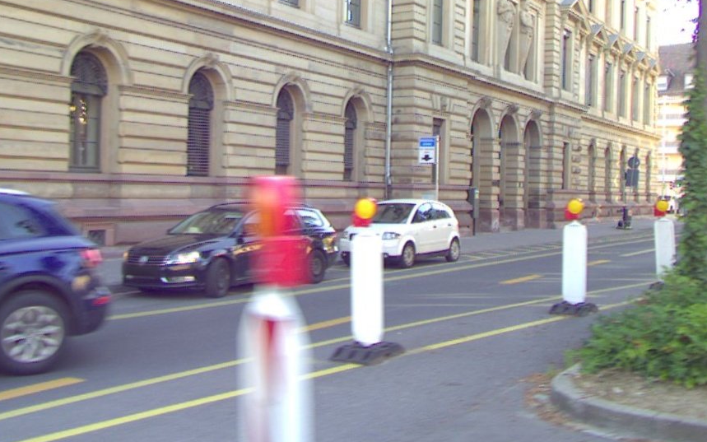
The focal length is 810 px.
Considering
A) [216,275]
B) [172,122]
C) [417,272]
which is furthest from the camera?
[172,122]

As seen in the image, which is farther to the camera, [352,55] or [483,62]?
[483,62]

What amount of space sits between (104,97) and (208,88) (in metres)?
3.41

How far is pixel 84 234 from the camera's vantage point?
733cm

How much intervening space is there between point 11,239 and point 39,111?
894 cm

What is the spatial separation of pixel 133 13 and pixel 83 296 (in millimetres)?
10896

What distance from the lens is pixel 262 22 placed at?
818 inches

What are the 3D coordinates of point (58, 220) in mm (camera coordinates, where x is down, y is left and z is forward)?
(-5, 2712, 7224)

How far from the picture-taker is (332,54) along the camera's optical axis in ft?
78.8

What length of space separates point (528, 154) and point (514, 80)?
4603 mm

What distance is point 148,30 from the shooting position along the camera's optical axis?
17361mm

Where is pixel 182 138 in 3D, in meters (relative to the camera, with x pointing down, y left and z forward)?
(-1.91, 4.17, 19.27)

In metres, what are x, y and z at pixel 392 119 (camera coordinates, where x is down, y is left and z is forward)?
(-3.17, -1.21, 26.42)

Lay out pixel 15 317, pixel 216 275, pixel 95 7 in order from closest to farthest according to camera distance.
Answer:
1. pixel 15 317
2. pixel 216 275
3. pixel 95 7

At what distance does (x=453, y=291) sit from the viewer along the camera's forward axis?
1219 centimetres

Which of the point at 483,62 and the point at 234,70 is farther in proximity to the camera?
the point at 483,62

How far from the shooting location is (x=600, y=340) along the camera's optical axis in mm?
6933

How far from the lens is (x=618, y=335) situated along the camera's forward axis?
22.3ft

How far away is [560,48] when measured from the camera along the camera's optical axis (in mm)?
40263

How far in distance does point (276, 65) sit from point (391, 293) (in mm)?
11313

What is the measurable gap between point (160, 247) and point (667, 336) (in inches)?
317

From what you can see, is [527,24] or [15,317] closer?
[15,317]

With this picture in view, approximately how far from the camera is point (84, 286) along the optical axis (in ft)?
24.5
